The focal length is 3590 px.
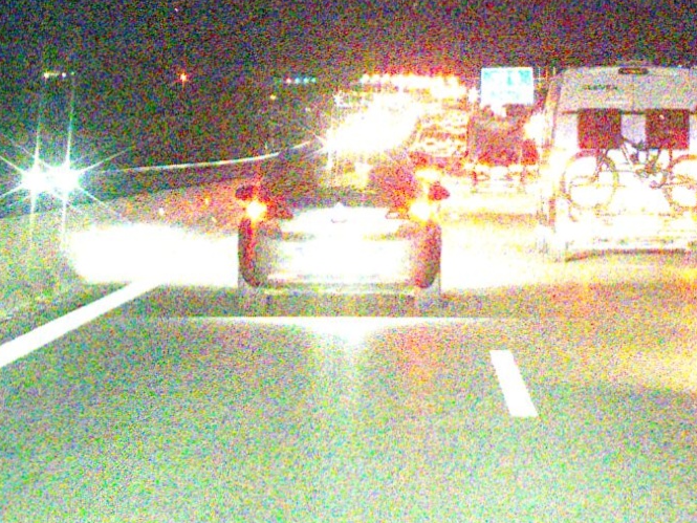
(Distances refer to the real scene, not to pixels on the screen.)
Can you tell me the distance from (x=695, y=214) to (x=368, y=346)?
16.2 meters

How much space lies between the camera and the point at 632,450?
59.7 ft

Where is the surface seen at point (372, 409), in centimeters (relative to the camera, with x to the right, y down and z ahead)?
(14, 85, 2079)

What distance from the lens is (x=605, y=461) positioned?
1746 cm

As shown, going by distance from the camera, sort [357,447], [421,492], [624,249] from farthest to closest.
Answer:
[624,249] > [357,447] > [421,492]

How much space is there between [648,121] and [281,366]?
1915 centimetres

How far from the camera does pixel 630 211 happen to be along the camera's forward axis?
139 ft

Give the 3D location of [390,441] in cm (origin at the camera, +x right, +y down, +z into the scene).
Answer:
(22, 92, 1856)

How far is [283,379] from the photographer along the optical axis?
76.0ft

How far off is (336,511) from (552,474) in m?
1.98

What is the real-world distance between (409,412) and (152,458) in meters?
3.03

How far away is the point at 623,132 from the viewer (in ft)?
141

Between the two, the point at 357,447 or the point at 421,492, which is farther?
the point at 357,447

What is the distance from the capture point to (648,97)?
43.0m

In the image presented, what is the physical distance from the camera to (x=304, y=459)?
17.7 meters

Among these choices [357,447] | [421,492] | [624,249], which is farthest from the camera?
[624,249]

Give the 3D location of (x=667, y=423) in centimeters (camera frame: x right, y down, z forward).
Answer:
(176, 89, 1982)

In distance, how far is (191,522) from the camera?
14619 mm

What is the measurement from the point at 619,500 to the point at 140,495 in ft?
6.84

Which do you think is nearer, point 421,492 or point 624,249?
point 421,492

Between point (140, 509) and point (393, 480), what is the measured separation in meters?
1.74

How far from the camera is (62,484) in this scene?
16.1 meters
